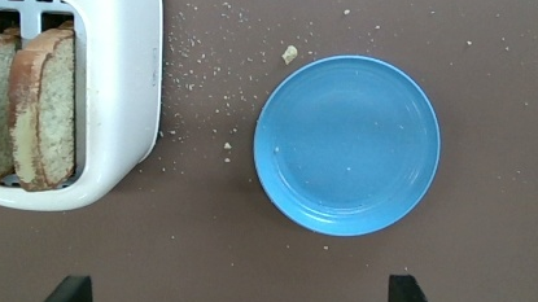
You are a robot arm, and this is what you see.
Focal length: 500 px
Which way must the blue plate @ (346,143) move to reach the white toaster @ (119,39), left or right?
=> left
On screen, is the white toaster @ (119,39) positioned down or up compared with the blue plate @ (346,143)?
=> up
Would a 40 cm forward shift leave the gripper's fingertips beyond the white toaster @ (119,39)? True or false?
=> True.
